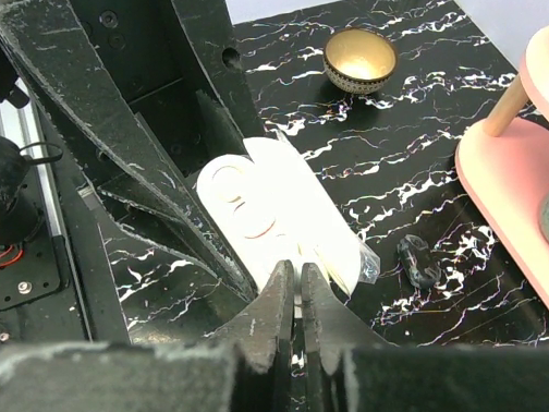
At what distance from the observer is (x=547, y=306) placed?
0.491m

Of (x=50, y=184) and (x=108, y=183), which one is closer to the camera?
(x=108, y=183)

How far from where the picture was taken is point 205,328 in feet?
1.580

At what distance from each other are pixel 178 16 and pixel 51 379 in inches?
5.62

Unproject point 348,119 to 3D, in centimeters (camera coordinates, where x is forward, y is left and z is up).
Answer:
(63.7, -11.1, 13.0)

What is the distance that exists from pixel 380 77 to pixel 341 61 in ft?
0.253

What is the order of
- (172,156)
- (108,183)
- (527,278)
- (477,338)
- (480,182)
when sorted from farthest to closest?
(480,182) > (527,278) > (477,338) > (172,156) > (108,183)

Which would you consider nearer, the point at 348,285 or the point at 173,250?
the point at 348,285

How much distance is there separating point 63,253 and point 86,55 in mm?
430

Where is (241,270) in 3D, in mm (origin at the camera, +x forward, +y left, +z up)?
(155, 12, -23)

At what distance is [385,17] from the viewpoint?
29.70 inches

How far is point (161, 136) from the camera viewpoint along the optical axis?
19.3 cm

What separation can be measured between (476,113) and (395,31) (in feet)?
0.694

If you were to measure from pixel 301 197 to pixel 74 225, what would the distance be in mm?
472

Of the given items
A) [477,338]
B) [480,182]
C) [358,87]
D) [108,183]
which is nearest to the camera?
[108,183]

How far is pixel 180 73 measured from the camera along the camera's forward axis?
0.594 feet

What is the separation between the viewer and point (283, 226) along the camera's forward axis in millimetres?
148

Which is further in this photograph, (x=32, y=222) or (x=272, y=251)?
(x=32, y=222)

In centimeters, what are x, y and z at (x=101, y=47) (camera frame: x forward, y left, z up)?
(15.8, 6.2, 5.7)

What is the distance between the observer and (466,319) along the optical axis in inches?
19.42

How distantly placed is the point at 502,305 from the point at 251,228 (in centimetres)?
47.1

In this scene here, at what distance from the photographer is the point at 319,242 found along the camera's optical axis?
14.7 cm

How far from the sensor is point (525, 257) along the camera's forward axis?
0.507 meters
